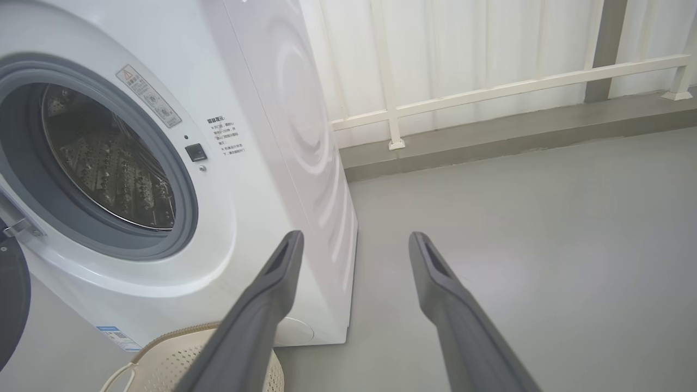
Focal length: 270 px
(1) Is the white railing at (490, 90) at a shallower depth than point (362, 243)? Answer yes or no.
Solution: no
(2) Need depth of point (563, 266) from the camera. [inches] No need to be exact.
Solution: approximately 24 in
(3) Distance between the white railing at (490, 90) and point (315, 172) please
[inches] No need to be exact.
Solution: approximately 39 in
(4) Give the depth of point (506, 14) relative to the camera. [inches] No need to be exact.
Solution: approximately 38 in
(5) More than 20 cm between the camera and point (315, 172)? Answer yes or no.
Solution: yes
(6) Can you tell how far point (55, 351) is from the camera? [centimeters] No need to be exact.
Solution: approximately 78 cm
